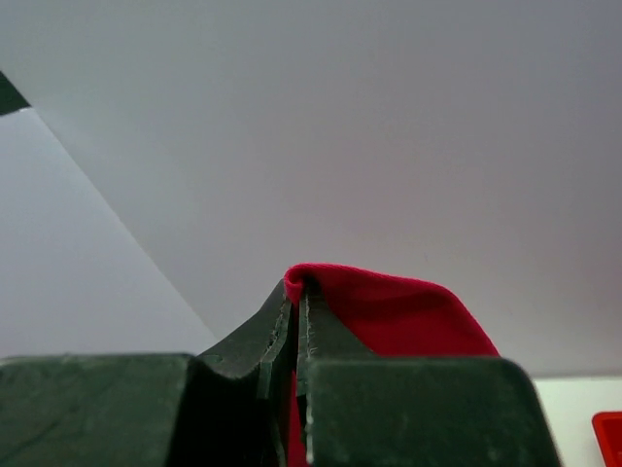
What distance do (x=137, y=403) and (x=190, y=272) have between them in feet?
3.170

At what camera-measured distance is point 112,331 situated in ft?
2.803

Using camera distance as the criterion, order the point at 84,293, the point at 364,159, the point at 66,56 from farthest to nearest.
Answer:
the point at 84,293
the point at 66,56
the point at 364,159

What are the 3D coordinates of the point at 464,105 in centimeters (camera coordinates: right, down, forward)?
(20.5, -17.7, 51.7)

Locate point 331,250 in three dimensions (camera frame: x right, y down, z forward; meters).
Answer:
(0.037, 0.028, 0.759)

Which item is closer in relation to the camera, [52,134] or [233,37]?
[233,37]

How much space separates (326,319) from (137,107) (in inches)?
29.58

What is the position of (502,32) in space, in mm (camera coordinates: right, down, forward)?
(225, -241, 449)

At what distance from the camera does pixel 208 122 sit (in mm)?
680

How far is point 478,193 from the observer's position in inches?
23.19

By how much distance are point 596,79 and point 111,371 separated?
0.579m

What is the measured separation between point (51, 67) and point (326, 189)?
59.2 cm

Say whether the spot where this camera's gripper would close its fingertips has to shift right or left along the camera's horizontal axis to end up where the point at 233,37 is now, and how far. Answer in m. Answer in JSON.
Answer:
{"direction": "left", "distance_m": 0.113}

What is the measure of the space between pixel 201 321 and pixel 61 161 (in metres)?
0.520

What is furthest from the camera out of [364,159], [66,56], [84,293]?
[84,293]

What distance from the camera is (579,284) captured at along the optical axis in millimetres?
624

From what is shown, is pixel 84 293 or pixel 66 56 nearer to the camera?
pixel 66 56

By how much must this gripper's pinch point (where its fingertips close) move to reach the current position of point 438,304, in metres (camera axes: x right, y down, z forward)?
(0.067, 0.014, 0.039)

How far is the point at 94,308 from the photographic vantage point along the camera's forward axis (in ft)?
2.742

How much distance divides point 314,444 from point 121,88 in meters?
0.816

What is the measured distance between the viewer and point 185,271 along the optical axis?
955mm

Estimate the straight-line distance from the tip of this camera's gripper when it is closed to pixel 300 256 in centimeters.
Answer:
64.7

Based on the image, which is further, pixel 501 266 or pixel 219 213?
pixel 219 213

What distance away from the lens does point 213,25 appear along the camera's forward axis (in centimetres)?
57.2

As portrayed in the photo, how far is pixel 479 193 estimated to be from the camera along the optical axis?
0.588m

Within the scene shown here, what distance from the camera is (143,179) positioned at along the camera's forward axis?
2.699 feet

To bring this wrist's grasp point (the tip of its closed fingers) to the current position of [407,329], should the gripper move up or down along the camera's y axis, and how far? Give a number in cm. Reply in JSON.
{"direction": "down", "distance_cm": 2.7}
